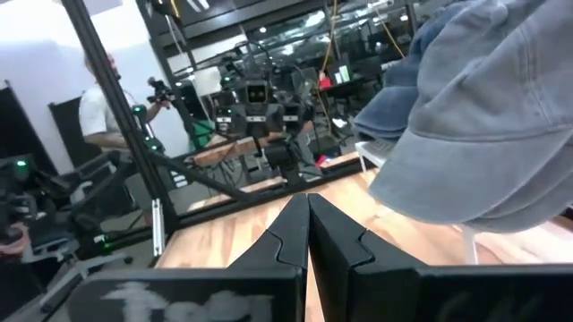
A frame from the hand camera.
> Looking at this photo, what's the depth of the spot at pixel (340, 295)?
6.9 cm.
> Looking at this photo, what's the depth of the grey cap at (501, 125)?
23.6 cm.
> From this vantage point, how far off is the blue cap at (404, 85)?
42.1 cm.
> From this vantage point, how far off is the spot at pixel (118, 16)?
309.6 cm.
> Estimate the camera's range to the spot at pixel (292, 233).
7.3 cm.
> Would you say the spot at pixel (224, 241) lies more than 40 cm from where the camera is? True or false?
True.
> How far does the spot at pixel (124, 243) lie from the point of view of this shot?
83.9 cm.
